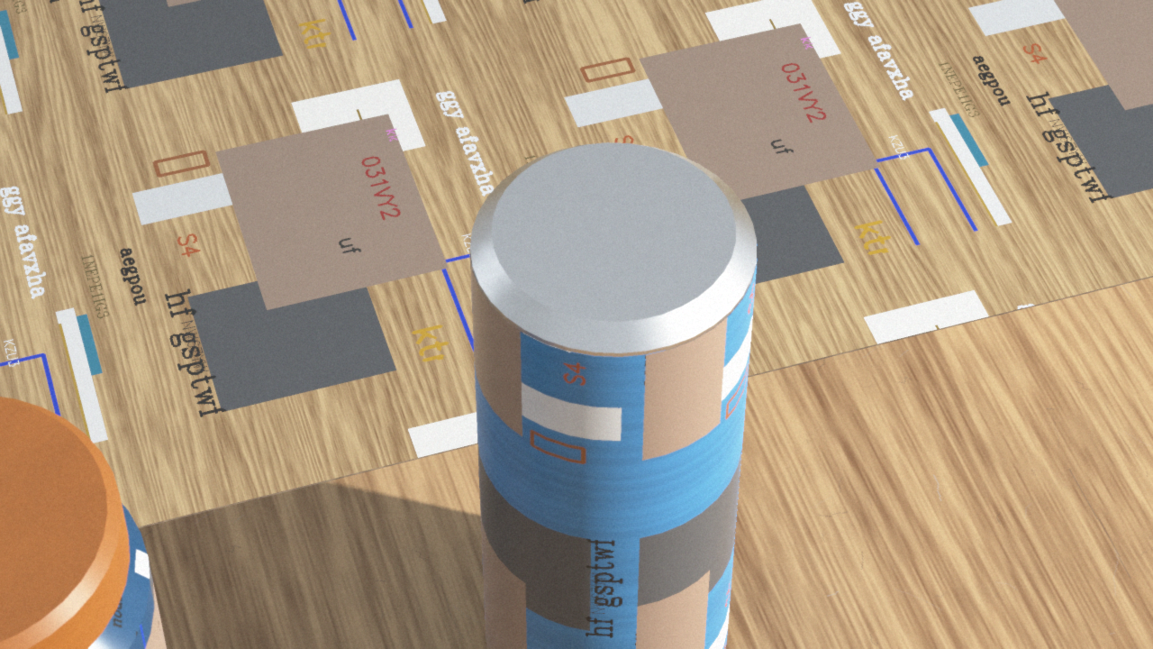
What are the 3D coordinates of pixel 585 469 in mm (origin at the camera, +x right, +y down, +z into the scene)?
(2, 27, 496)

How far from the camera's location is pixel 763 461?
2.033 ft

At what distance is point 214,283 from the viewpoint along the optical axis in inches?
62.49

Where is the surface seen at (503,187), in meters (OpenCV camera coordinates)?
(-0.014, -0.026, 0.493)

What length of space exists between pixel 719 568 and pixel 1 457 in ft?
0.538

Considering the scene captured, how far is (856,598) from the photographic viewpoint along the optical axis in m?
0.594

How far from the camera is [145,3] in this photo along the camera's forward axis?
1751 mm

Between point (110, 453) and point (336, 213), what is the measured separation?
22.2 cm

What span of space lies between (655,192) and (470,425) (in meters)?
1.031

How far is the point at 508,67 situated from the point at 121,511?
1.294m

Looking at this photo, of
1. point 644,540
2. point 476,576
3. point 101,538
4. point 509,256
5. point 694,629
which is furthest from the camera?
point 476,576

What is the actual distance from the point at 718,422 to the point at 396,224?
44.52 inches

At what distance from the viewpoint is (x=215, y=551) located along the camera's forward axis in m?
0.602

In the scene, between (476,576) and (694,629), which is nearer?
(694,629)

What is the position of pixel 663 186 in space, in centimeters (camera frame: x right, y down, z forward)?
(1.6, -2.6, 49.2)

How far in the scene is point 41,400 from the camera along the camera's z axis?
5.010 feet

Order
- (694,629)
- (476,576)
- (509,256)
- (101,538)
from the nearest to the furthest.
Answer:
(101,538) < (509,256) < (694,629) < (476,576)

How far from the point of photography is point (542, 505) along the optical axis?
51.0 centimetres

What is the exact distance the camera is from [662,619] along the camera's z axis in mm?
537

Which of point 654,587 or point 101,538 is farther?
point 654,587

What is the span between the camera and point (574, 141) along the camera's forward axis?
5.470ft

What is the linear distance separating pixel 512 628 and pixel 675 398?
89 millimetres
